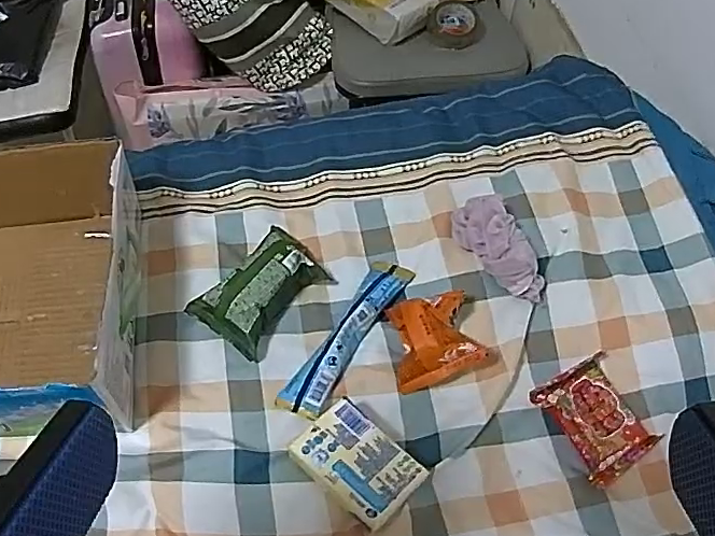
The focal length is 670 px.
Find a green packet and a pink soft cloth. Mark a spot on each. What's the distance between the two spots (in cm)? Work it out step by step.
Green packet: pixel (254, 290), depth ~ 58.2 cm
Pink soft cloth: pixel (499, 243), depth ~ 62.5 cm
Difference in the image plane ~ 22.8 cm
Depth difference = 62.5 - 58.2 = 4.3 cm
Straight-line distance = sqrt(difference in the image plane**2 + depth difference**2) = sqrt(22.8**2 + 4.3**2) = 23.2 cm
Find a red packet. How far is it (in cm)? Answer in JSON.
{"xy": [598, 419], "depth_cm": 55.4}
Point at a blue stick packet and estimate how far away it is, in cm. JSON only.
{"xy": [345, 337], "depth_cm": 57.3}
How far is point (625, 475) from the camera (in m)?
0.54
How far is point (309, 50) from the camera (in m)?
1.33
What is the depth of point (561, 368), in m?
0.60
